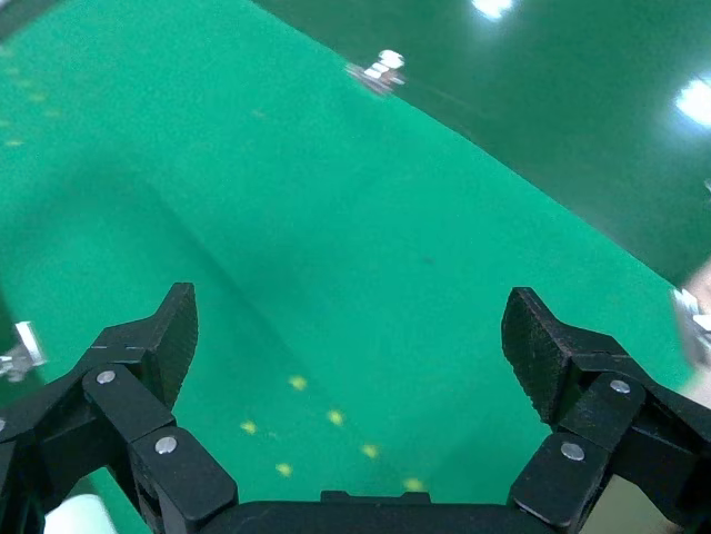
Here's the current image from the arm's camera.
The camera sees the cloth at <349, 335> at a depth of 22 in.
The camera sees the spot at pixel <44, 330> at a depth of 26 in.
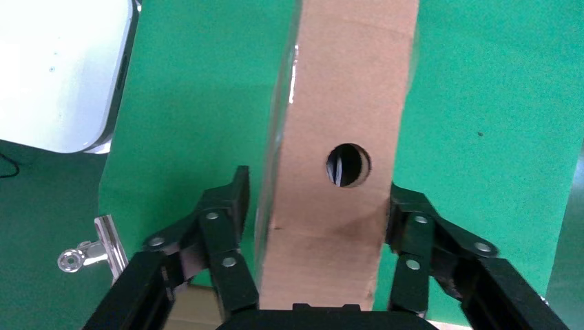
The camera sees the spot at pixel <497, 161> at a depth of 16 in.
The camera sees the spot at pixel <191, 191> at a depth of 15 in.
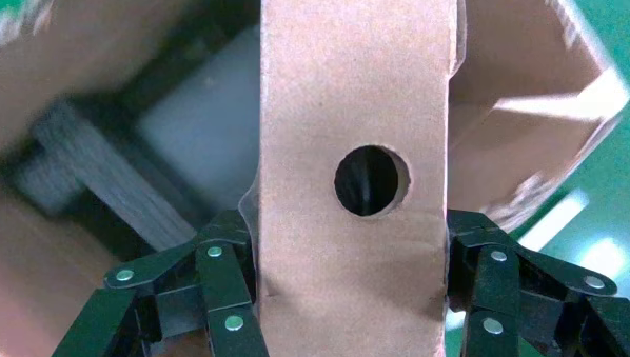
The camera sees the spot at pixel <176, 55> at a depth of 19 in.
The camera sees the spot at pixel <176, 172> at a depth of 20 in.
